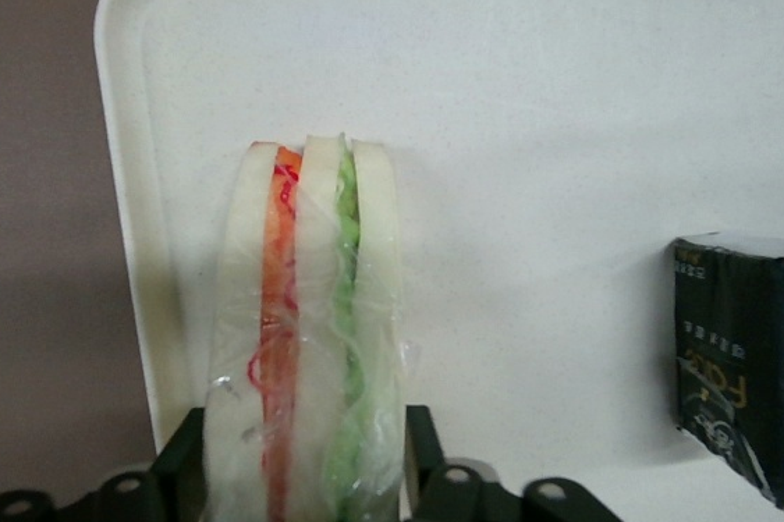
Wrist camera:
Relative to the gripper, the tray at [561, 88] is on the right.
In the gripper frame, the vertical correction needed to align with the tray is 10.3 centimeters up.
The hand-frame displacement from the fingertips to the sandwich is 0.6 centimeters left, 3.2 centimeters up and 2.7 centimeters back.
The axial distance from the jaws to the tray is 4.3 centimeters.
